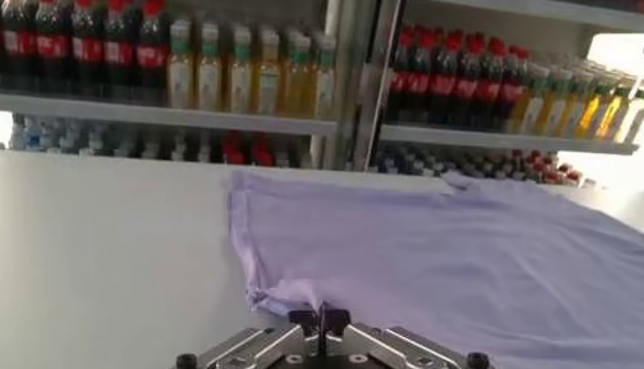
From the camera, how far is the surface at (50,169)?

It's 510 millimeters away.

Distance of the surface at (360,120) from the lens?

1084 millimeters or so.

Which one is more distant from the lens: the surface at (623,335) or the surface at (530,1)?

The surface at (530,1) is further away.

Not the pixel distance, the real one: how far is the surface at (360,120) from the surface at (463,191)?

That's roughly 465 millimeters.

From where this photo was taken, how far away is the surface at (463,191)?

It's about 664 millimeters away.

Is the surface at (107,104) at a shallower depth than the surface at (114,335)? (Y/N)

N

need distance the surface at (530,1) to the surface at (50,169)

That's roughly 1186 millimeters.

